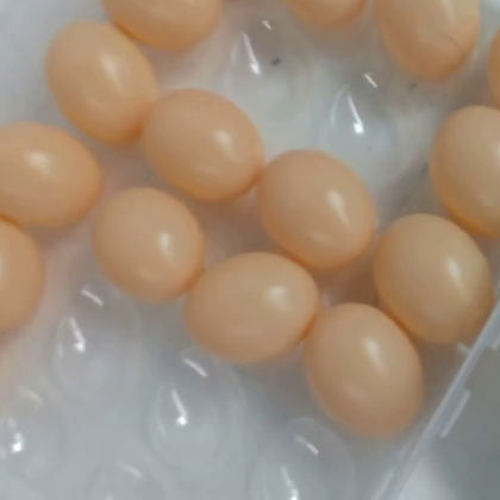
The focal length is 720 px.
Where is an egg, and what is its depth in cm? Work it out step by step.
Location: (364, 372)
Edge pixels: (363, 305), (363, 435)
Size in the image = 435 - 305 = 130 px
Actual size ~ 4.7 cm
Distance from the camera = focal length * actual size / size in the image = 720 * 4.7 / 130 = 26.0 cm
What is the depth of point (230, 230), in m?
0.31
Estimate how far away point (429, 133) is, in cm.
32.2
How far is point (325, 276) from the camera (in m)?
0.29
